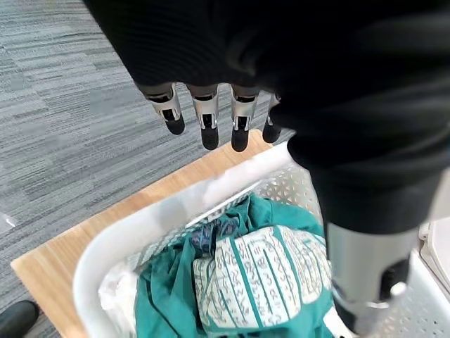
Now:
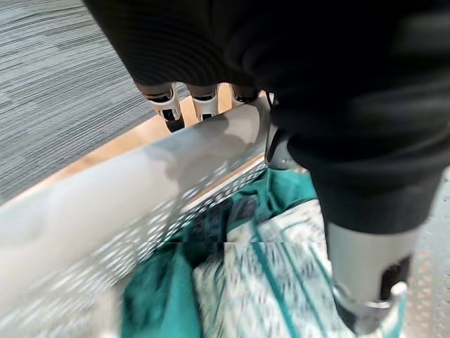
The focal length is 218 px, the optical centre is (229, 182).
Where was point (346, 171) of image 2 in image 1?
on the gripper
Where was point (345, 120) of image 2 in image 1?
on the gripper
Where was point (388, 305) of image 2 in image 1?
on the gripper
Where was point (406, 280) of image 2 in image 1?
on the gripper
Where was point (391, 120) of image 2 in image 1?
on the gripper
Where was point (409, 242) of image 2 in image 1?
on the gripper
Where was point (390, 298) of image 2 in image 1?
on the gripper
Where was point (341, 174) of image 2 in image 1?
on the gripper
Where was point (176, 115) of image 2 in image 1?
on the gripper
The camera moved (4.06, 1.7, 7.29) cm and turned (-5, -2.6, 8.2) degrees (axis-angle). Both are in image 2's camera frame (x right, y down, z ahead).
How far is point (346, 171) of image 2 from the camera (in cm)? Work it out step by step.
In image 1: it moves with the camera, so can't triangulate
Depth ≈ 4.8 cm
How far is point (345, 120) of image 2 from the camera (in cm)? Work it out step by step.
In image 1: it moves with the camera, so can't triangulate
Depth ≈ 4.5 cm
